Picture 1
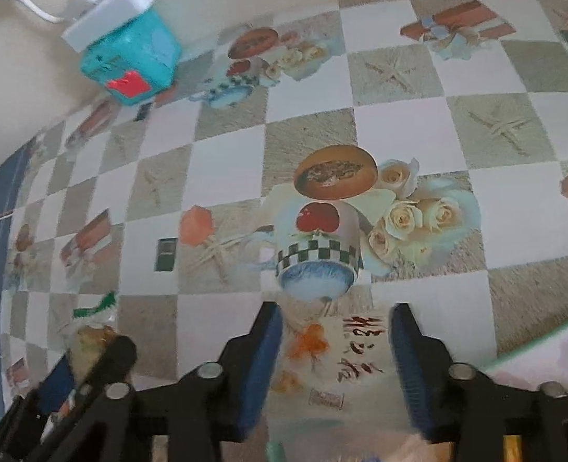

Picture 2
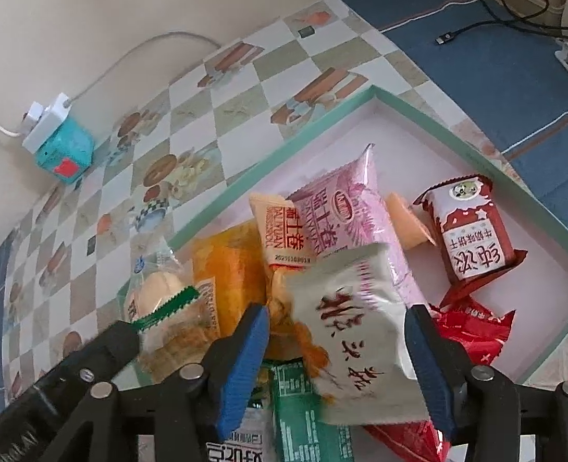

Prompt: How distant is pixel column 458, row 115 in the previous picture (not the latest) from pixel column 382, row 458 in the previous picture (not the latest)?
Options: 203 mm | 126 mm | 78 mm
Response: 203 mm

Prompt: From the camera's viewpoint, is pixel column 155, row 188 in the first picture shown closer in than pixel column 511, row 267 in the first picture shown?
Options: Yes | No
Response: No

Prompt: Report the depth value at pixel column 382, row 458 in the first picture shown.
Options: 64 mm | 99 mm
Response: 99 mm

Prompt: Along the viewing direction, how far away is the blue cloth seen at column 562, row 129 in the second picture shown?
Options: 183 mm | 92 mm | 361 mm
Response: 183 mm

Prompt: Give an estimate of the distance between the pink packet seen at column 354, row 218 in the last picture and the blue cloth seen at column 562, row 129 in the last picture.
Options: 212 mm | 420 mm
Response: 212 mm

